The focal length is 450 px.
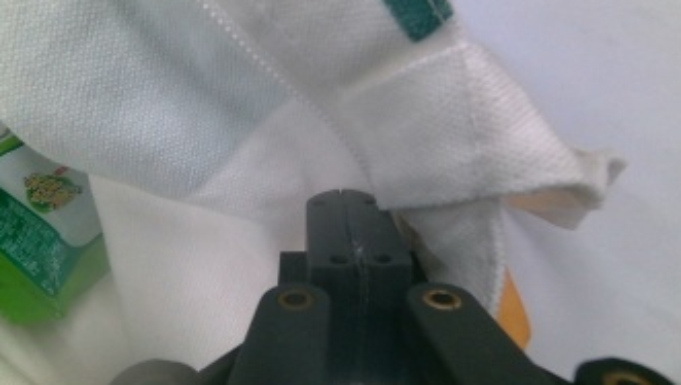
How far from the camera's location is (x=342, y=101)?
0.295 feet

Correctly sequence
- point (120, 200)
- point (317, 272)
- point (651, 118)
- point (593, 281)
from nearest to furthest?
point (317, 272) → point (120, 200) → point (593, 281) → point (651, 118)

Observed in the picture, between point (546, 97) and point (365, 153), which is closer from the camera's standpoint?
point (365, 153)

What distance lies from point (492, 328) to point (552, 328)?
4.65 inches

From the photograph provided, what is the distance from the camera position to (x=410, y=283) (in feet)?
0.258

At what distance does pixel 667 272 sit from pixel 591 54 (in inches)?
4.26

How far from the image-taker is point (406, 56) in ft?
0.270

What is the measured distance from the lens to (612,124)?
0.208 meters

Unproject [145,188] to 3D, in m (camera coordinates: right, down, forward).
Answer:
(-0.051, -0.001, 0.112)

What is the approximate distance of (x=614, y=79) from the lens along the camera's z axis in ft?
0.721

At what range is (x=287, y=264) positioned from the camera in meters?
0.085

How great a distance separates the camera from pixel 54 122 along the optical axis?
89 millimetres

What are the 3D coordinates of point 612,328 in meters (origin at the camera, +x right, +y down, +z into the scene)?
(0.096, 0.049, 0.167)

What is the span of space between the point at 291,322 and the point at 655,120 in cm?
21.1

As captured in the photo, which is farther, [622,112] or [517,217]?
[622,112]

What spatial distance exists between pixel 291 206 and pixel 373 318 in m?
0.053

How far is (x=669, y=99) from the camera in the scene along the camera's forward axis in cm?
21.5

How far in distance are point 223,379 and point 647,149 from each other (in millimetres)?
209

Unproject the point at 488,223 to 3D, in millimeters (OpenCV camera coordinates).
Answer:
(29, 6, 92)

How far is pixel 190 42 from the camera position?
9.0cm

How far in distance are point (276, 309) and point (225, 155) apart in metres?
0.055

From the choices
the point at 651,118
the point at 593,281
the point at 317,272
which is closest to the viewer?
the point at 317,272

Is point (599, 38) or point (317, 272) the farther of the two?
point (599, 38)
